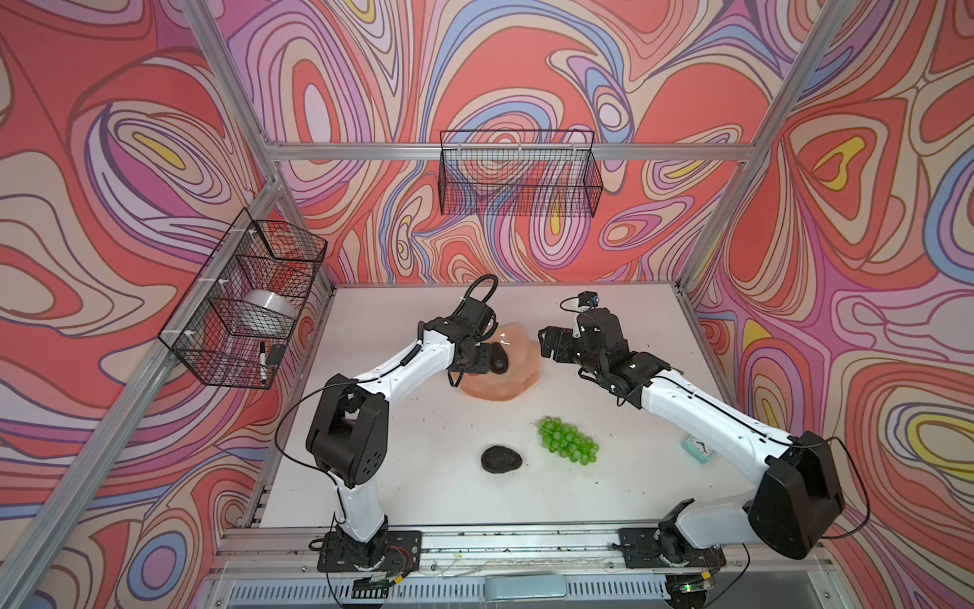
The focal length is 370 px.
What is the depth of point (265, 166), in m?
0.917
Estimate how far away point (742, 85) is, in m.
0.831
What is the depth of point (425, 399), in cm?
96.7
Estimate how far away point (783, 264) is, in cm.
85.1
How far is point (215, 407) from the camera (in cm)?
76.4
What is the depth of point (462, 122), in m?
0.897
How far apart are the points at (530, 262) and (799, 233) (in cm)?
68.2
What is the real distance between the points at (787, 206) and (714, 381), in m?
0.464
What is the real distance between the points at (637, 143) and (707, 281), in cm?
50.3
